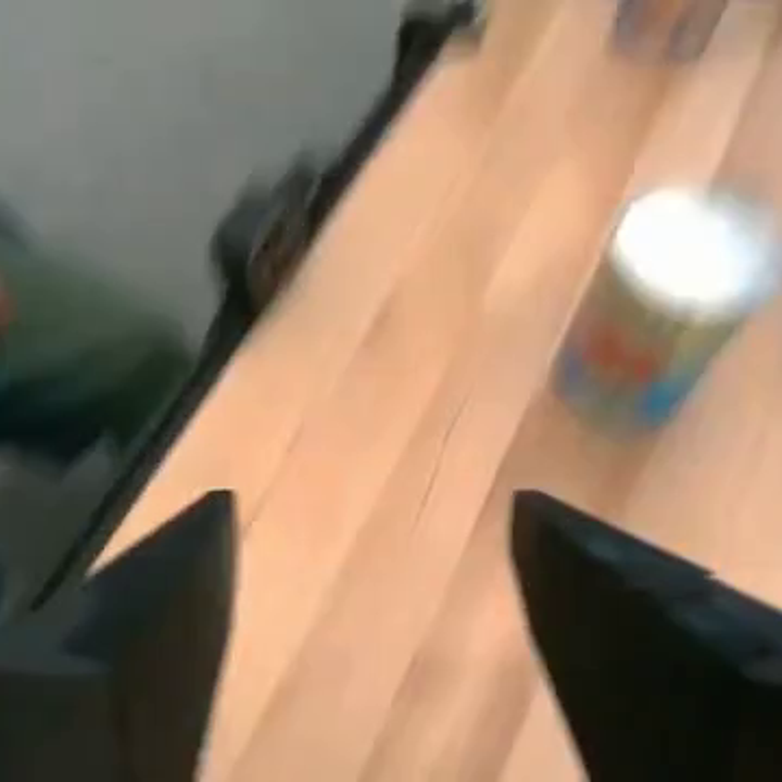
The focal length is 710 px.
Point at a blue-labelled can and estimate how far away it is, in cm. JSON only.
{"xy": [696, 261], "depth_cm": 27.7}
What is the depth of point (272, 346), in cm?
38.3
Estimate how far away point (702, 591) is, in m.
0.07
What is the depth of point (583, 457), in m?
0.34
